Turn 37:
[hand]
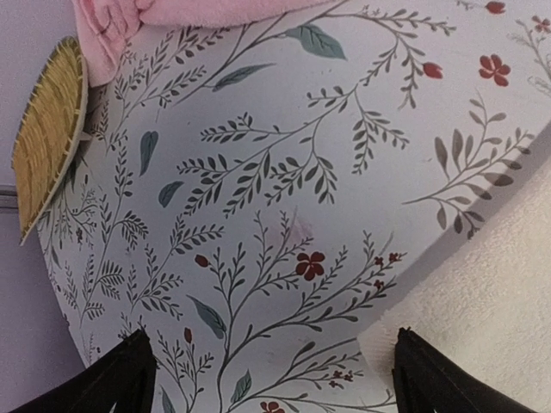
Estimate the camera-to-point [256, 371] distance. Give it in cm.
About 14.3 cm
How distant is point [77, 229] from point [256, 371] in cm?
About 20.4 cm
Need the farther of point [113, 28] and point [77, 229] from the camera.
Point [77, 229]
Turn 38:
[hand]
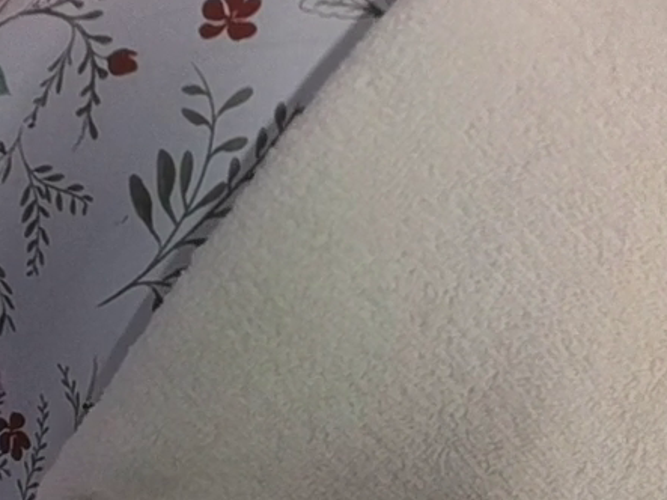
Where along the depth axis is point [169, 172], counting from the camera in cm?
About 11.6 cm
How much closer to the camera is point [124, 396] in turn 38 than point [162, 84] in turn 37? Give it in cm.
8.1 cm
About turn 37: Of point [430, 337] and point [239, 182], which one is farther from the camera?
Point [239, 182]
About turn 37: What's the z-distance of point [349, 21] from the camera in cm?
About 13.1 cm
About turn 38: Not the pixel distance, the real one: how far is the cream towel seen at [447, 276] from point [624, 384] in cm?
About 4.2 cm
